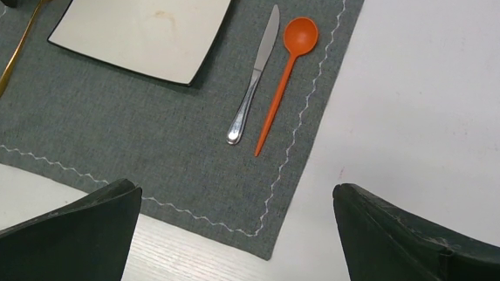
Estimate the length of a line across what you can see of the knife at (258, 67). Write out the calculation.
True size ~ 18.1 cm
Edge pixels: (231, 144), (279, 10)
Size in pixels = sqrt((279 - 231)**2 + (144 - 10)**2) = 142 px
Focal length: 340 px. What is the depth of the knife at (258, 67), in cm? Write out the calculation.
Distance from the camera = focal length * true size / size in pixels = 340 * 18.1 / 142 = 43.3 cm
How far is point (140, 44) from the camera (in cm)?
43.7
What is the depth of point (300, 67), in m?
0.415
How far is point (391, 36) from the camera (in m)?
0.412
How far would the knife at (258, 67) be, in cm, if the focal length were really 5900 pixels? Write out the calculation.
Distance from the camera = focal length * true size / size in pixels = 5900 * 18.1 / 142 = 752.0 cm
